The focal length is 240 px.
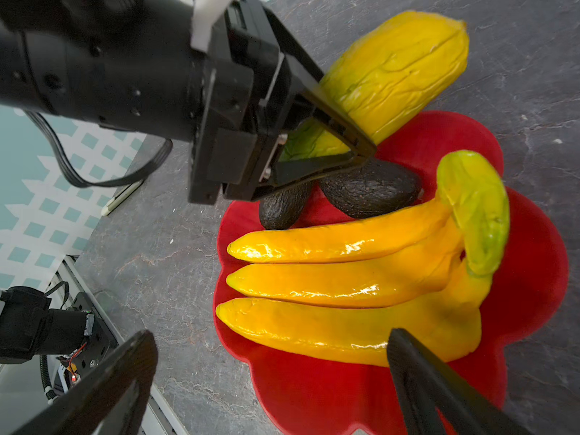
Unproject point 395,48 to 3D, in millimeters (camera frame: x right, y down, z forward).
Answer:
(53, -82, 126)

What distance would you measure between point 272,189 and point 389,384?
5.49 inches

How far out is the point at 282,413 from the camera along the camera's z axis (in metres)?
0.17

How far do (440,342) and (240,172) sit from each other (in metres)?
0.14

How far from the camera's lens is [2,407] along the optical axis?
1.538ft

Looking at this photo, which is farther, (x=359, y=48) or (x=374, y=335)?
(x=374, y=335)

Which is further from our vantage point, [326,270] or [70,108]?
[326,270]

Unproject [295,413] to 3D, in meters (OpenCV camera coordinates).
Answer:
(0.003, 0.123, 0.170)

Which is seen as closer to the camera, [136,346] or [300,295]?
[136,346]

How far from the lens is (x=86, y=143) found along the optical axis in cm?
59.7

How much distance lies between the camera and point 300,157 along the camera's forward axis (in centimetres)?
14.8

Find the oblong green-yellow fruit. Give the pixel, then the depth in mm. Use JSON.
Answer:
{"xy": [397, 71], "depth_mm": 126}

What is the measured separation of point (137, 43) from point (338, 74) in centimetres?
10.1

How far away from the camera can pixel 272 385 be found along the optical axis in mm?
185

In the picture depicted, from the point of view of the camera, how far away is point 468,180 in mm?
123

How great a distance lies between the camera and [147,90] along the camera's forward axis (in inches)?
3.76

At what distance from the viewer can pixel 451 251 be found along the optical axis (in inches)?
5.92

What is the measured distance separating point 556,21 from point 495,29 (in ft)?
0.14
